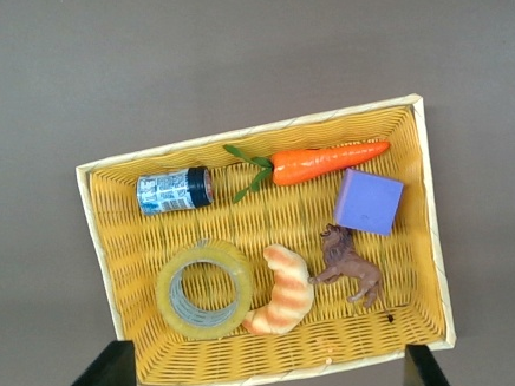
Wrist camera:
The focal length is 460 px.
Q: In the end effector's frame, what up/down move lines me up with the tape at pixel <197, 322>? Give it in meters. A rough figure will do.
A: 0.14 m down
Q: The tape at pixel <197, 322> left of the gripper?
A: Yes
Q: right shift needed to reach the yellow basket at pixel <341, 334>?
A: Yes
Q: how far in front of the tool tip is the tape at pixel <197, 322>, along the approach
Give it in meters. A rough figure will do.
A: 0.36 m
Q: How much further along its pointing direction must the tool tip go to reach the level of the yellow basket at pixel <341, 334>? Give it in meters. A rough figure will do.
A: 0.38 m
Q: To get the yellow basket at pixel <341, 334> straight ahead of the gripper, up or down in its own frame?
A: Down
